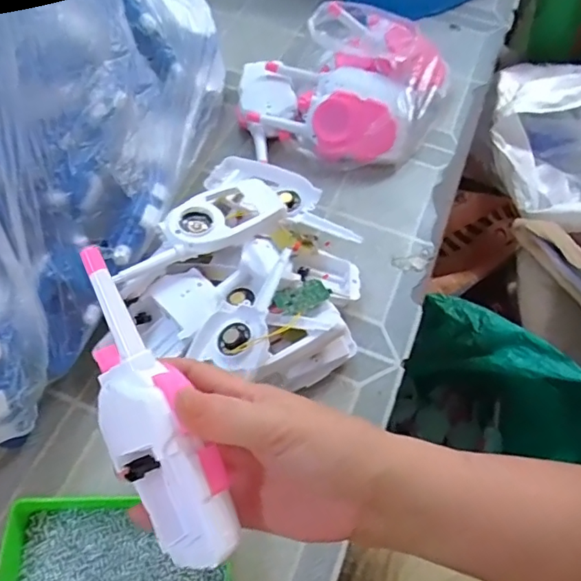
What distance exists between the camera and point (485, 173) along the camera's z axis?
1.059 meters

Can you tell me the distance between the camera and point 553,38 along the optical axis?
1101 millimetres

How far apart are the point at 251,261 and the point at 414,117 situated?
261 millimetres

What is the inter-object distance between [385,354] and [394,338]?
0.019 metres

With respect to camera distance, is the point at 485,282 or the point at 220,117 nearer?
the point at 220,117

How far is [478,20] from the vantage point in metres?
0.728

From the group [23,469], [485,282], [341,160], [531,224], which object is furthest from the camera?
[485,282]

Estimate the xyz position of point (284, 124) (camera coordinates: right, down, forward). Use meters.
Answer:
(-0.006, -0.179, 0.550)

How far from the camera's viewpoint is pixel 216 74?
58.5cm

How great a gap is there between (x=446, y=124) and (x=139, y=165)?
0.363 m

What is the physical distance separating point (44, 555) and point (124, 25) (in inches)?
17.48

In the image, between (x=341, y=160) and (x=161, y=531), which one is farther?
(x=341, y=160)

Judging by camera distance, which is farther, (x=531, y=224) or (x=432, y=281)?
(x=432, y=281)

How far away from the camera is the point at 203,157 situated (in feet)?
1.819

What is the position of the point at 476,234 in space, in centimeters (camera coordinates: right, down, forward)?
(38.6, -11.6, 106.4)

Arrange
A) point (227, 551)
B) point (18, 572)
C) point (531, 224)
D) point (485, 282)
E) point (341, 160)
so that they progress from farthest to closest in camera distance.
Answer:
point (485, 282)
point (531, 224)
point (341, 160)
point (18, 572)
point (227, 551)

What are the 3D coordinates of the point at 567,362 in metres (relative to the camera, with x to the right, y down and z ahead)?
(0.392, 0.102, 0.723)

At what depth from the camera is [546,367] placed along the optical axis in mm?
719

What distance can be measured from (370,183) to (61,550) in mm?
430

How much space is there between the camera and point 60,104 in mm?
407

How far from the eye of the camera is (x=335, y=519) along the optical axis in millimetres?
266

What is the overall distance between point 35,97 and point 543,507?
44.8cm

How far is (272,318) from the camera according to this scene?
40.9 cm
